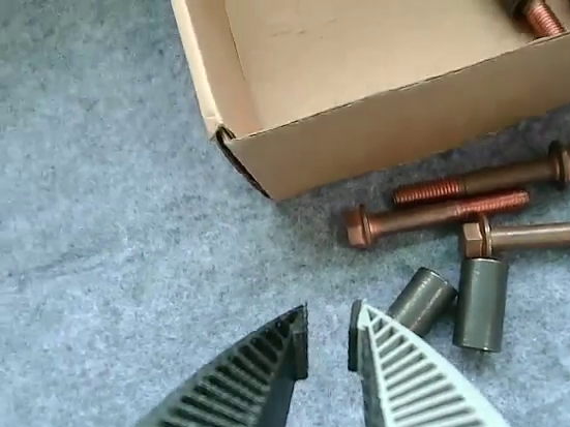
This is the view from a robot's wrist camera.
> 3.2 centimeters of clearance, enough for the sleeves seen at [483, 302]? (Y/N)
Y.
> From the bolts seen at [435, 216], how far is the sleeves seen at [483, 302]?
3.9 centimeters.
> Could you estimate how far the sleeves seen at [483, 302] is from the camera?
17.1 centimeters.
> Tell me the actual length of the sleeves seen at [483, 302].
3.3 centimeters.
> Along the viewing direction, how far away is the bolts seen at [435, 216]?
18.8 centimeters.
